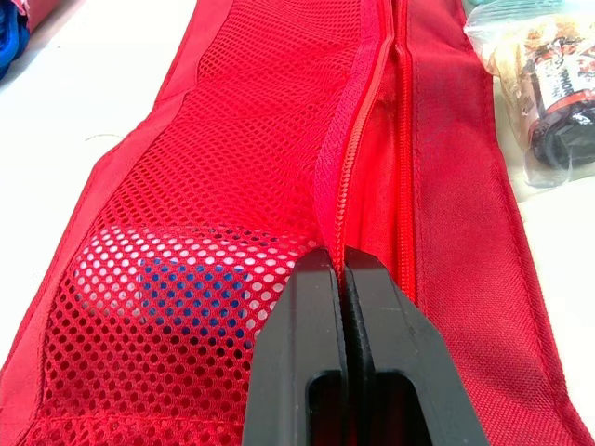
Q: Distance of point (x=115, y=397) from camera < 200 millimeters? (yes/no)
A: Yes.
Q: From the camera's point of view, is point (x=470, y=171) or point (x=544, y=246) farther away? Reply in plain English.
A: Probably point (x=470, y=171).
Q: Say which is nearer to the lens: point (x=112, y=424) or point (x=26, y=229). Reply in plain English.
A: Point (x=112, y=424), by the look of it.
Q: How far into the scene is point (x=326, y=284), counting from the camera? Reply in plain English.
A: It's roughly 73 millimeters from the lens.
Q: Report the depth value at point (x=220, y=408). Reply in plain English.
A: Estimated at 92 millimeters.
